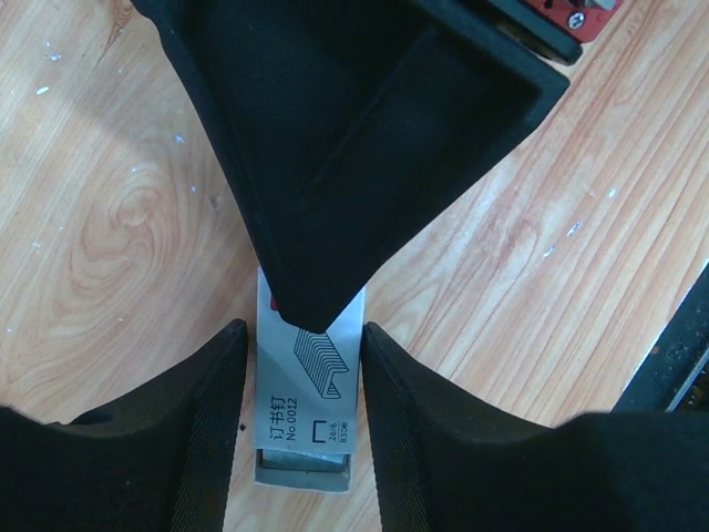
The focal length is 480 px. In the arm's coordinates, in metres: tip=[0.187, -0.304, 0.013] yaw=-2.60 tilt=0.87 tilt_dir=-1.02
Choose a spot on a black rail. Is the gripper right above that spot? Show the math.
Black rail: at (702, 321)
Where the gripper would land: (303, 330)
Gap right in the picture ~ 0.134 m
Gap up in the picture ~ 0.004 m
Picture right, in the arm's axes = (cos(yaw), sin(yaw)) = (cos(-2.60), sin(-2.60)) = (-0.857, -0.516)
Picture up, in the arm's axes = (-sin(yaw), cos(yaw)) = (0.516, -0.857)
Move = gap right * picture right + gap up * picture up = 0.134 * (-0.857, -0.516) + 0.004 * (0.516, -0.857) = (-0.113, -0.073) m
Target = tip + move = (0.187, -0.304) + (-0.113, -0.073) = (0.074, -0.377) m
Distance to move = sqrt((-0.113)**2 + (-0.073)**2) = 0.135 m
Lined up (within 0.02 m)? 0.135 >= 0.02, so no
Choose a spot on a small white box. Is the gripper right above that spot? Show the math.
Small white box: at (315, 410)
Where the gripper would land: (303, 330)
Gap right in the picture ~ 0.005 m
Gap up in the picture ~ -0.021 m
Picture right, in the arm's axes = (cos(yaw), sin(yaw)) = (cos(-2.60), sin(-2.60)) = (-0.857, -0.516)
Picture up, in the arm's axes = (-sin(yaw), cos(yaw)) = (0.516, -0.857)
Move = gap right * picture right + gap up * picture up = 0.005 * (-0.857, -0.516) + (-0.021) * (0.516, -0.857) = (-0.015, 0.015) m
Target = tip + move = (0.187, -0.304) + (-0.015, 0.015) = (0.172, -0.289) m
Distance to move = sqrt((-0.015)**2 + 0.015**2) = 0.021 m
Lined up (within 0.02 m)? 0.021 >= 0.02, so no
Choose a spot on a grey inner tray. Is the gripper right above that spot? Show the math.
Grey inner tray: at (306, 471)
Where the gripper would land: (303, 330)
Gap right in the picture ~ 0.002 m
Gap up in the picture ~ -0.045 m
Picture right, in the arm's axes = (cos(yaw), sin(yaw)) = (cos(-2.60), sin(-2.60)) = (-0.857, -0.516)
Picture up, in the arm's axes = (-sin(yaw), cos(yaw)) = (0.516, -0.857)
Move = gap right * picture right + gap up * picture up = 0.002 * (-0.857, -0.516) + (-0.045) * (0.516, -0.857) = (-0.025, 0.038) m
Target = tip + move = (0.187, -0.304) + (-0.025, 0.038) = (0.162, -0.266) m
Distance to move = sqrt((-0.025)**2 + 0.038**2) = 0.045 m
Lined up (within 0.02 m)? 0.045 >= 0.02, so no
